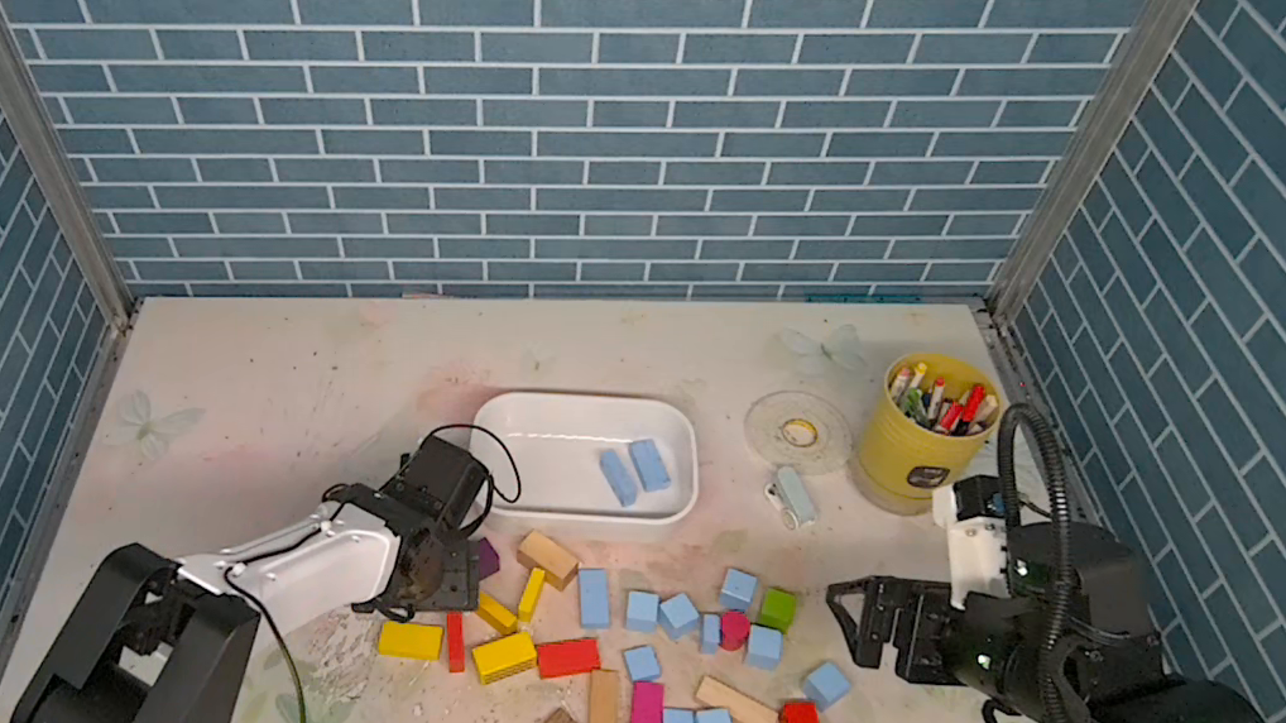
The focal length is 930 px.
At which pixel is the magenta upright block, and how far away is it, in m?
(646, 702), 0.890 m
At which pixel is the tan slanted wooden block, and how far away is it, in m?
(749, 710), 0.884 m
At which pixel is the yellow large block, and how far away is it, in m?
(498, 659), 0.896 m
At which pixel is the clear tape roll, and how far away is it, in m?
(799, 431), 1.110 m
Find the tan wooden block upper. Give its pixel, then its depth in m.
(540, 551), 0.975 m
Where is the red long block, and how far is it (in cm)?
(556, 659), 91.6 cm
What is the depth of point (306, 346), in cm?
119.2
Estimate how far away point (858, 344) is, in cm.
120.4
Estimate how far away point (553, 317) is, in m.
1.233
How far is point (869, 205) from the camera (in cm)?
115.2
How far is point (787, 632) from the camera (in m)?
0.931
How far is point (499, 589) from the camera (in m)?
0.966
